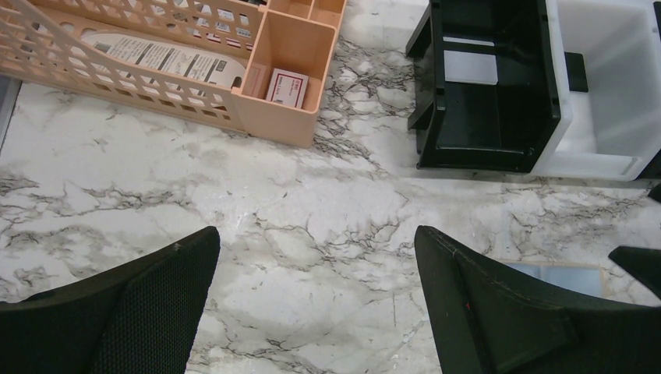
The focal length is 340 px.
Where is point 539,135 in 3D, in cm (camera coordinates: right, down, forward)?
(19.8, -5.4, 32.2)

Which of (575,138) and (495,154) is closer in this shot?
(495,154)

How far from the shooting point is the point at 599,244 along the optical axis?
0.371m

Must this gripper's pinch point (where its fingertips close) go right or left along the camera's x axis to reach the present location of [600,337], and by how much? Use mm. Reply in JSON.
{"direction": "right", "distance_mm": 47}

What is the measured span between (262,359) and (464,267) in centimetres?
27.1

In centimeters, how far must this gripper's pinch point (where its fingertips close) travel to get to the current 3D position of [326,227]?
19.3

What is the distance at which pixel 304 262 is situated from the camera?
0.332m

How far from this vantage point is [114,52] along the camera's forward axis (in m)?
0.327

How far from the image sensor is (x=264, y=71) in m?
0.326

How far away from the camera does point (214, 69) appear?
34.3cm

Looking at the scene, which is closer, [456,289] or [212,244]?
[456,289]

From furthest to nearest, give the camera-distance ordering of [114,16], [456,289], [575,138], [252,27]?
[575,138] > [114,16] > [252,27] > [456,289]

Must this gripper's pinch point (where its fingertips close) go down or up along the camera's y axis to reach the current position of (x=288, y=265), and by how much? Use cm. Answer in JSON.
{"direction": "down", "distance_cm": 5.4}

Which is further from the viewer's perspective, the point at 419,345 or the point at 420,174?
the point at 420,174

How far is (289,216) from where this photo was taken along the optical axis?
1.112 feet

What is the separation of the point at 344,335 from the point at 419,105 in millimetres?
240

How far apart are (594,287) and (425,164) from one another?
0.763 ft

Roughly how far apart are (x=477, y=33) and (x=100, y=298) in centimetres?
44.0

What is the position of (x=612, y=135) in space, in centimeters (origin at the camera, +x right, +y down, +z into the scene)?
(31.2, -6.3, 37.4)

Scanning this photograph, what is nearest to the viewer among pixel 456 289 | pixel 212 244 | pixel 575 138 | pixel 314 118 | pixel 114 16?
pixel 456 289

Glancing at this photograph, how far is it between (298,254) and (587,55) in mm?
424

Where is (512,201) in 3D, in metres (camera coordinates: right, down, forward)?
(0.197, 0.011, 0.370)

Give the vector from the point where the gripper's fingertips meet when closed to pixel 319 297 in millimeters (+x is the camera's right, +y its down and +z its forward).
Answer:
(-6, 84, 177)

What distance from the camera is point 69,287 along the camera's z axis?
0.271ft

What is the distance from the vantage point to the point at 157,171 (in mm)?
333

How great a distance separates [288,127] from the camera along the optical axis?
1.005ft

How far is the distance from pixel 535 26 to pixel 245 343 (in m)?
0.419
